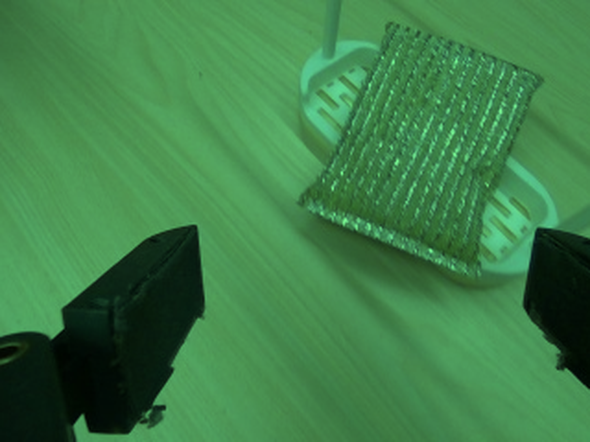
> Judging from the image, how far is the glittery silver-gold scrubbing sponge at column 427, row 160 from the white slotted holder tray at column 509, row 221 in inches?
My estimate is 2.3 inches.
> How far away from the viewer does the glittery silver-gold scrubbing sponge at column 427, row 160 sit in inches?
It's 7.7 inches away.
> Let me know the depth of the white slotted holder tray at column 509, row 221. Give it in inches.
Somewhere near 8.1 inches.
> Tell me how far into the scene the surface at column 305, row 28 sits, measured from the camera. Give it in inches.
It's roughly 10.9 inches from the lens.
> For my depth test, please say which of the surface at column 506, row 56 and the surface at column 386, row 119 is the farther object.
The surface at column 506, row 56, by depth.
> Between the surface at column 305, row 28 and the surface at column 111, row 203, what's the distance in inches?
Just about 6.7 inches.
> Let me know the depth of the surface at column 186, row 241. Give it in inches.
Somewhere near 3.5 inches.
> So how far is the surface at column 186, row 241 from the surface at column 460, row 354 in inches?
Close to 6.4 inches.
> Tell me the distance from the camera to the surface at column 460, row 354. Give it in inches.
Approximately 7.6 inches.
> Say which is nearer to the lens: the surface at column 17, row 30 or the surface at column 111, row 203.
Pretty sure it's the surface at column 111, row 203.
